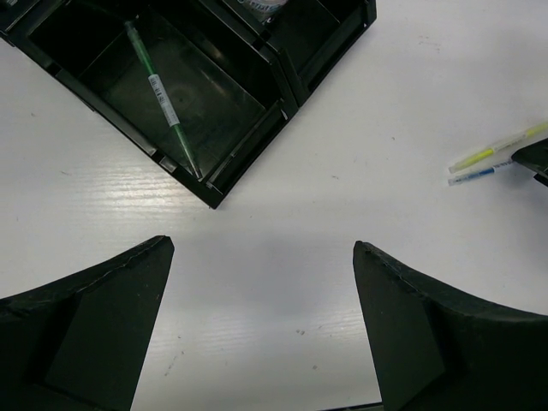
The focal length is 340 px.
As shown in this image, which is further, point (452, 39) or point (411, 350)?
point (452, 39)

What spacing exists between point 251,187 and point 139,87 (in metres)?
0.137

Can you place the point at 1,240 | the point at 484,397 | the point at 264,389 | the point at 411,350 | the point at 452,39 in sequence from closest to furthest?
the point at 484,397
the point at 411,350
the point at 1,240
the point at 264,389
the point at 452,39

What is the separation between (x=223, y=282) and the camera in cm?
32.3

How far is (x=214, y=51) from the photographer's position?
0.304 metres

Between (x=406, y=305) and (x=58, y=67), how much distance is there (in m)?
0.255

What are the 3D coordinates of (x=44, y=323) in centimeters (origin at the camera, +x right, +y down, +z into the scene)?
(-4.8, 2.4, 7.0)

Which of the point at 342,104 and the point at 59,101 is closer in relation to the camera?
the point at 59,101

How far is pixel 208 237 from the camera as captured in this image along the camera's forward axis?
1.050 feet

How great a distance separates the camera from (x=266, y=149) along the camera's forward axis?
1.083 feet

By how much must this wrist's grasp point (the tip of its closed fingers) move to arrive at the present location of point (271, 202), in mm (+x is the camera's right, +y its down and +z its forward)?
(3, -23, 181)

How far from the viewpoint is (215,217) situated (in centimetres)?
32.1

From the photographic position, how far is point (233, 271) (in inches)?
12.78

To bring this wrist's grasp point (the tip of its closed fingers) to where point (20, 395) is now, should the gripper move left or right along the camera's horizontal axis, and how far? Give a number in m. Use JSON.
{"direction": "left", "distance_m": 0.045}

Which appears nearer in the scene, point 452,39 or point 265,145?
point 265,145

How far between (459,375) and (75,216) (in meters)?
0.317

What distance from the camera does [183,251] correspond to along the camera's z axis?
316 millimetres

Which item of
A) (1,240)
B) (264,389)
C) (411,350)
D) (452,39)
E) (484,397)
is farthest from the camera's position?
(452,39)

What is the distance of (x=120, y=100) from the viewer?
0.990ft

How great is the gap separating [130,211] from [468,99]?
1.233ft

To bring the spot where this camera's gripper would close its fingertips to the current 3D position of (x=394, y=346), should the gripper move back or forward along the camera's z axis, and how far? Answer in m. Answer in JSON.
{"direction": "back", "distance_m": 0.051}

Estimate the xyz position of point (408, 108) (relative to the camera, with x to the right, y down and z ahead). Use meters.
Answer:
(0.144, -0.107, 0.358)

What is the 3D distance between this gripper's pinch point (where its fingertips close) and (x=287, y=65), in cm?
17.5

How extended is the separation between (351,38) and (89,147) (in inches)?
10.24

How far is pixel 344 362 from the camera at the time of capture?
34.6 centimetres

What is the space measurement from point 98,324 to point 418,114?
363 mm

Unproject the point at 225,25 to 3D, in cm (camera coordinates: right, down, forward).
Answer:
(-3.6, -13.6, 24.7)
